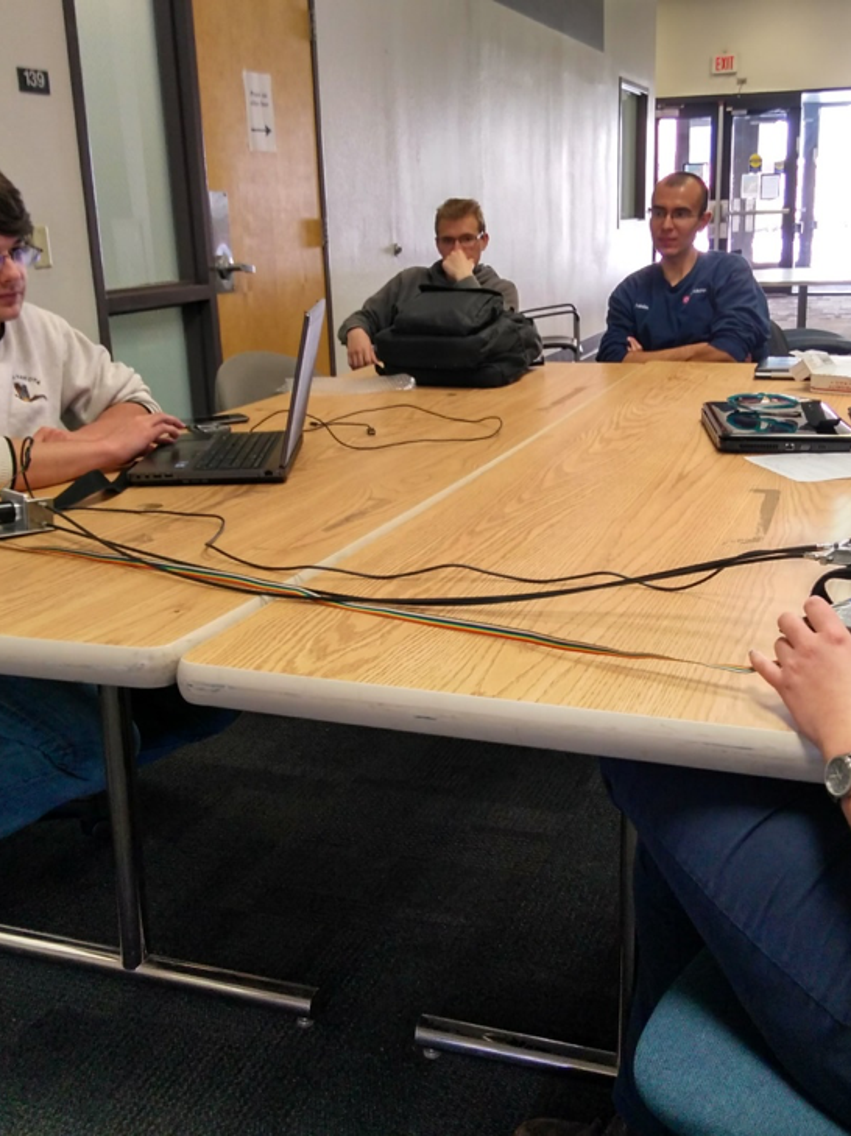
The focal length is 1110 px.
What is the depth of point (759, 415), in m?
2.00
